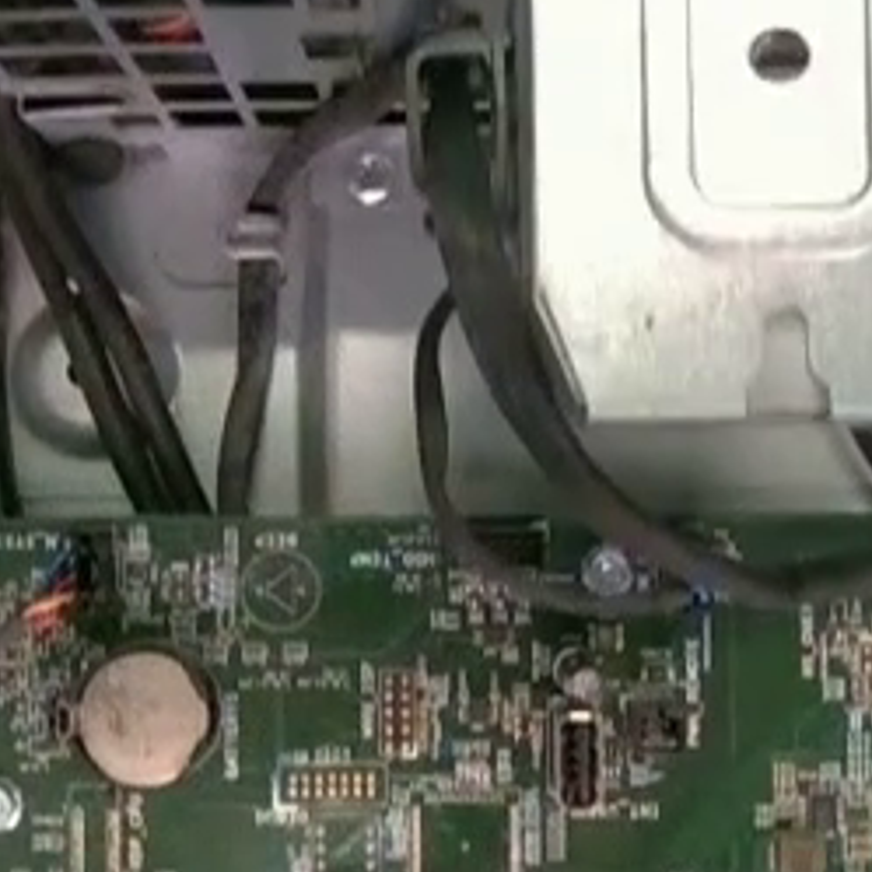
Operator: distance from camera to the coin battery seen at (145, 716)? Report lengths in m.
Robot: 0.208 metres
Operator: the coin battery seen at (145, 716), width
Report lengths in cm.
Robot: 2.0 centimetres
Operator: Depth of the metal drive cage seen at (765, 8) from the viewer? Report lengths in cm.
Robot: 13.5 centimetres
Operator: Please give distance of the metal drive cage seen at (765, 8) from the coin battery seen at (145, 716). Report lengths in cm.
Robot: 13.3 centimetres
